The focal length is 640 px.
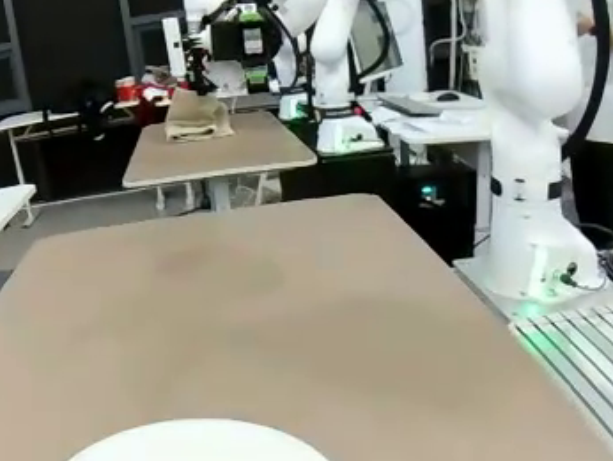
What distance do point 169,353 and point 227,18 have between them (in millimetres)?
424

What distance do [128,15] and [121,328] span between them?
447.5 centimetres

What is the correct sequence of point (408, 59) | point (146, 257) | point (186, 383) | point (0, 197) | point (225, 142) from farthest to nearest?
point (408, 59) → point (225, 142) → point (0, 197) → point (146, 257) → point (186, 383)

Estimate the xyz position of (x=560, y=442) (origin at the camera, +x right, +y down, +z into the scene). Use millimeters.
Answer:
(200, 154, 448)

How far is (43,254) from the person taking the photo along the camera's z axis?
0.961 meters

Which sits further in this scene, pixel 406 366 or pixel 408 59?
pixel 408 59

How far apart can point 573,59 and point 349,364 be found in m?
0.555

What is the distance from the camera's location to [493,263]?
998 millimetres

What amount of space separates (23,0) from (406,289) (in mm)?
4657

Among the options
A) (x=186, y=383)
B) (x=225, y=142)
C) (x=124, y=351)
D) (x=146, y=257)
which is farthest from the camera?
(x=225, y=142)

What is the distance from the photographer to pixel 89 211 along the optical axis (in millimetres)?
4486

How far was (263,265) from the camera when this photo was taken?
833 mm

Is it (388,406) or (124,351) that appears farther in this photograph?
(124,351)

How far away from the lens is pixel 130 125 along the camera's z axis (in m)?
4.650

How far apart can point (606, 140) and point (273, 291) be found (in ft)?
6.827

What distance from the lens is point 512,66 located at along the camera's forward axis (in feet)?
2.795

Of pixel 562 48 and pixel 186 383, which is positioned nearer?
pixel 186 383

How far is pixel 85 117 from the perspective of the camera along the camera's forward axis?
4.040 metres

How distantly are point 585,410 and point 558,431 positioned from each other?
0.944ft

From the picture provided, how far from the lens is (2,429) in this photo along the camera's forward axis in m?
0.492

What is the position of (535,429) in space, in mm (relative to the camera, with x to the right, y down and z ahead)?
(184, 149, 465)

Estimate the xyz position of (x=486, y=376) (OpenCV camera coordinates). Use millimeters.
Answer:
(162, 124, 544)

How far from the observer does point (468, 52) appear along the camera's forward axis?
498.6 centimetres
